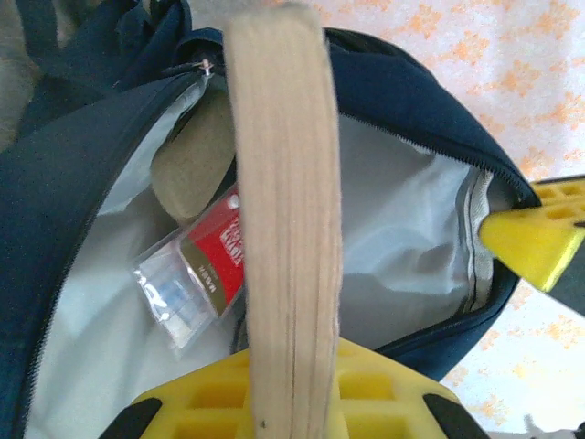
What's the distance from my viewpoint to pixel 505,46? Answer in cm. 58.0 cm
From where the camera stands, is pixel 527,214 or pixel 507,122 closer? pixel 527,214
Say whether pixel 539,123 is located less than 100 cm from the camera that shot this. yes
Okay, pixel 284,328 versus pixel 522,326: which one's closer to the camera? pixel 284,328
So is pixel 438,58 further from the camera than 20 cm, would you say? yes
